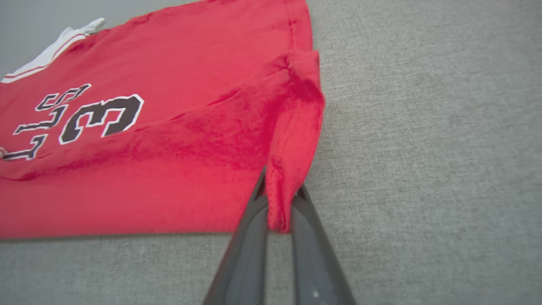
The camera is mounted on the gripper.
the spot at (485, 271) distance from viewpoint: 3.2 inches
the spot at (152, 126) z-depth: 5.3 inches
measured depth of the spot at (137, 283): 4.4 inches
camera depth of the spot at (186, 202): 4.7 inches
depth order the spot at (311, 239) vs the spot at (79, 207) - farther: the spot at (79, 207)
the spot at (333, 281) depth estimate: 2.1 inches
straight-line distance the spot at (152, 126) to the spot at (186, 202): 2.2 inches
